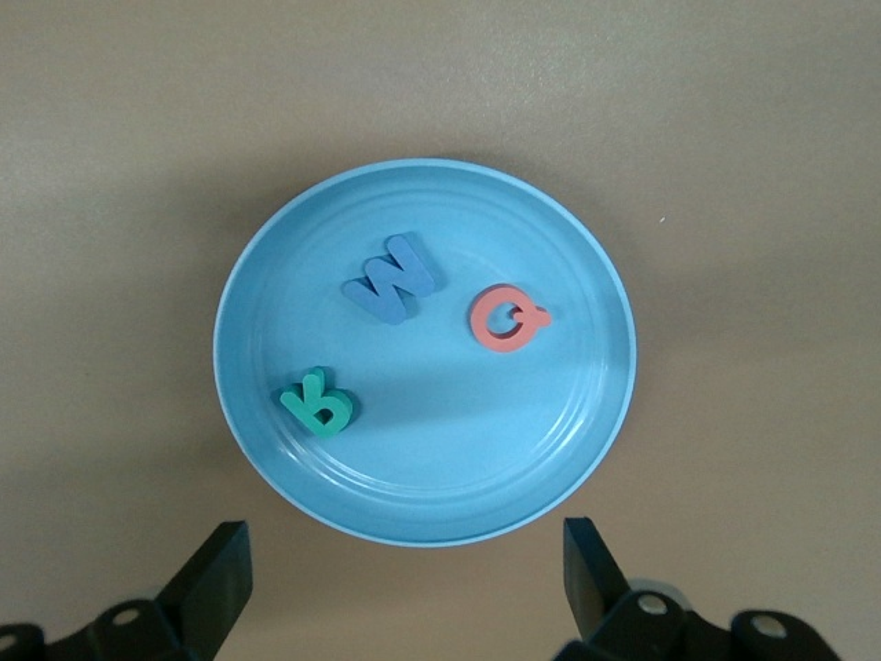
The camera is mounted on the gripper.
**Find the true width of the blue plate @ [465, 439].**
That'd be about 0.194 meters.

